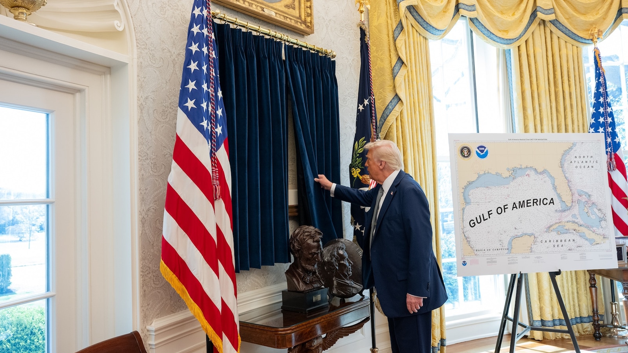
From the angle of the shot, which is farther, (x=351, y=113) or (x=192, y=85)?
(x=351, y=113)

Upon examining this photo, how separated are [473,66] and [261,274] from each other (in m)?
2.98

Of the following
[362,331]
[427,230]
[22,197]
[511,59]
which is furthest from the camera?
[511,59]

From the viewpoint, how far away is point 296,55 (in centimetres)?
298

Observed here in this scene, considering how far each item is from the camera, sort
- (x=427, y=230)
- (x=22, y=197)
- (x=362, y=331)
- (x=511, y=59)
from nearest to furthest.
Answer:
(x=22, y=197), (x=427, y=230), (x=362, y=331), (x=511, y=59)

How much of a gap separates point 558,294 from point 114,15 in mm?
2986

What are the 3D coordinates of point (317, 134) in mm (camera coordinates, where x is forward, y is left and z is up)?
(3098, -28, 299)

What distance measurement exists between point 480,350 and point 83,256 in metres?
3.26

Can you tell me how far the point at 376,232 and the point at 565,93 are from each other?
283cm

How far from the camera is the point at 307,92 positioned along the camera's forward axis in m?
3.04

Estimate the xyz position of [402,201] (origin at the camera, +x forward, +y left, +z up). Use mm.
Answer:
(2470, -504, -143)

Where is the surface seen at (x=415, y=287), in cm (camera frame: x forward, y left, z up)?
(233, -54, -59)

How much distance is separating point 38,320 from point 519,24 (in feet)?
14.1

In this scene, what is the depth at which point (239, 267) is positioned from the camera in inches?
98.3

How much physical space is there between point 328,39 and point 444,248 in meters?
2.21

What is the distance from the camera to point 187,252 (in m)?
1.98

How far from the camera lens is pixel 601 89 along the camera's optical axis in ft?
13.3

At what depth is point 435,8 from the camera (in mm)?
3770

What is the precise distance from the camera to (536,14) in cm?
409

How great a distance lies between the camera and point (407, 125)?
11.7 feet

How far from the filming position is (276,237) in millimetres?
2744

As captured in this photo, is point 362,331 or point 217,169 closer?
point 217,169
